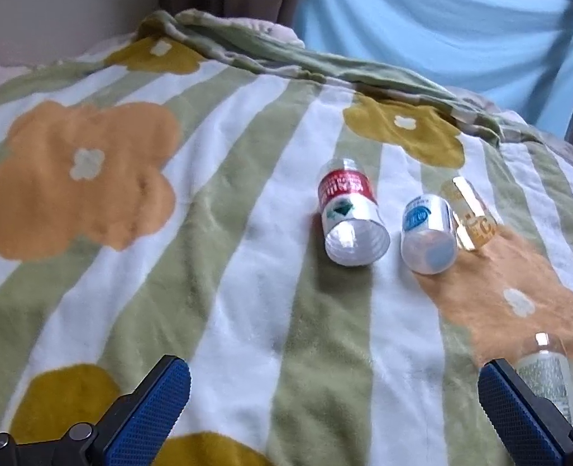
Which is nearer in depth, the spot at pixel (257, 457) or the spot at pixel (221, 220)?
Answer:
the spot at pixel (257, 457)
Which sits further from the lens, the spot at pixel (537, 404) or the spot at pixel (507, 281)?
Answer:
the spot at pixel (507, 281)
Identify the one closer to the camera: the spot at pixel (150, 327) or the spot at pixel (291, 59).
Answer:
the spot at pixel (150, 327)
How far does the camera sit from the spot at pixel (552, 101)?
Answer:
approximately 95 cm
